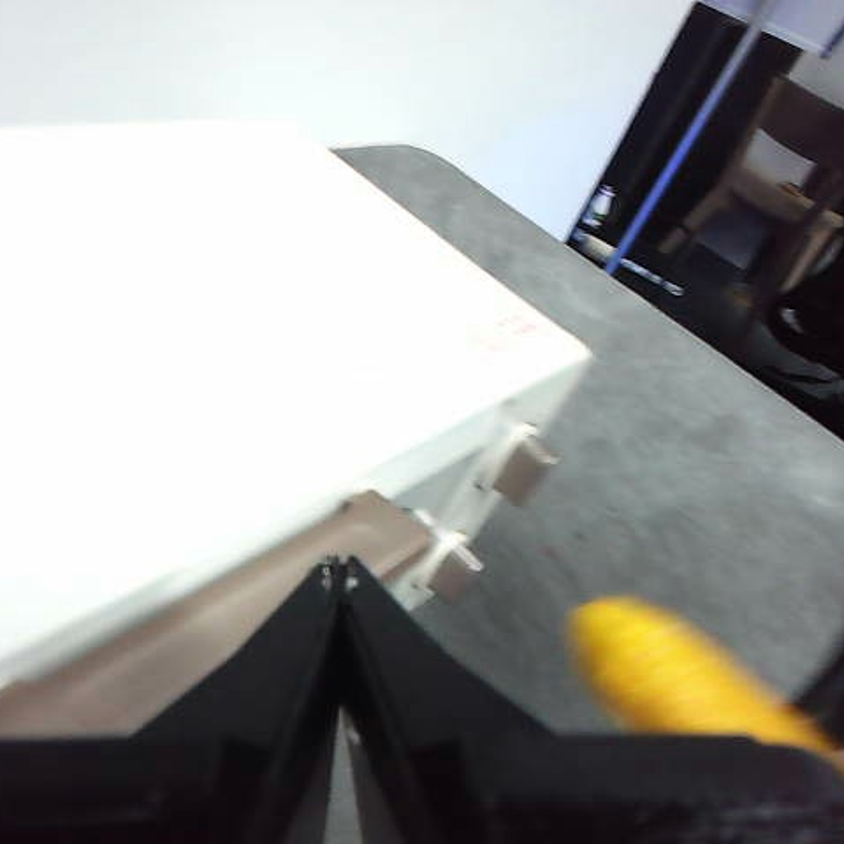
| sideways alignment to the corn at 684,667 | 4 inches right |
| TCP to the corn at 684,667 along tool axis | 3 inches |
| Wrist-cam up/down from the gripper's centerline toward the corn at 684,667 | down |
